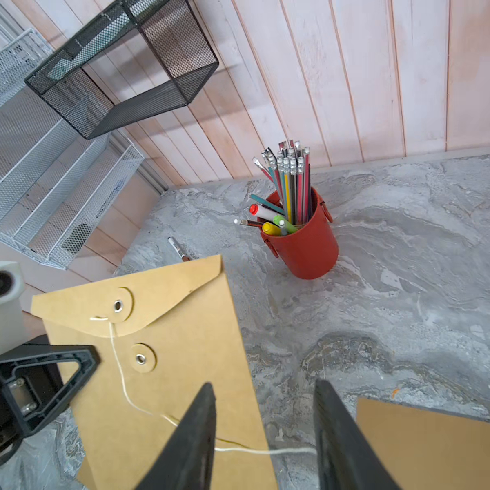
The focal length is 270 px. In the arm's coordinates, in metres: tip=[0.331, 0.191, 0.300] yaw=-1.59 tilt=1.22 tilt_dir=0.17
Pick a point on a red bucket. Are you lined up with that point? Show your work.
Red bucket: at (306, 249)
Going straight down, the gripper lands at: (392, 462)
Gap right in the picture: about -0.044 m
Gap up in the picture: about 0.225 m
Picture right, in the arm's axes = (cos(yaw), sin(yaw)) = (cos(-1.59), sin(-1.59)) = (-0.019, -1.000)
Picture up, in the arm's axes = (-sin(yaw), cos(yaw)) = (1.000, -0.019)
Move = gap right * picture right + gap up * picture up = -0.044 * (-0.019, -1.000) + 0.225 * (1.000, -0.019) = (0.226, 0.040) m
New position = tip + move = (0.331, 0.191) + (0.226, 0.040) = (0.557, 0.231) m
Distance to move = sqrt(0.226^2 + 0.040^2) = 0.230 m
Lined up (within 0.02 m)? 0.230 >= 0.02, so no
